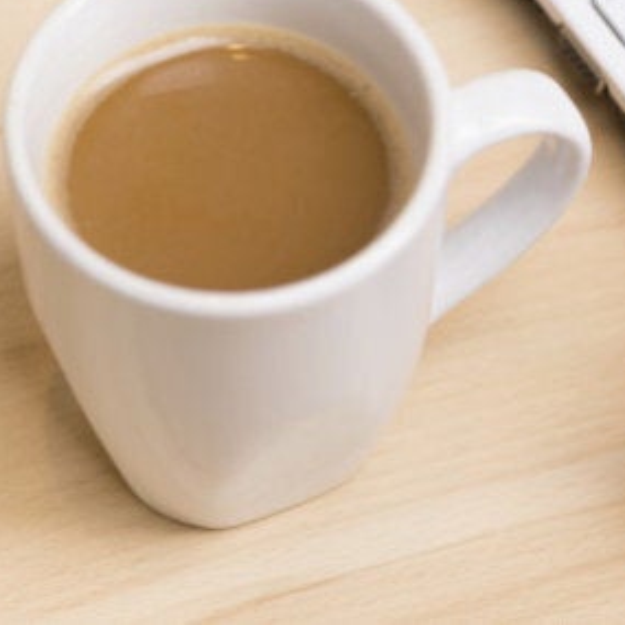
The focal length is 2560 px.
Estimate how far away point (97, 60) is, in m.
0.490
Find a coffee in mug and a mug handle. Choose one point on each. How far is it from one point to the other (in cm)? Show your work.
Coffee in mug: pixel (229, 161), depth ≈ 49.2 cm
Mug handle: pixel (525, 187), depth ≈ 52.4 cm
Gap across the image ≈ 5.6 cm
Depth gap = 52.4 − 49.2 = 3.2 cm
Straight-line distance = √(gap across the image² + depth gap²) = √(5.6² + 3.2²) = 6.4 cm
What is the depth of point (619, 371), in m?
0.560
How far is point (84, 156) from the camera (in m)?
0.488
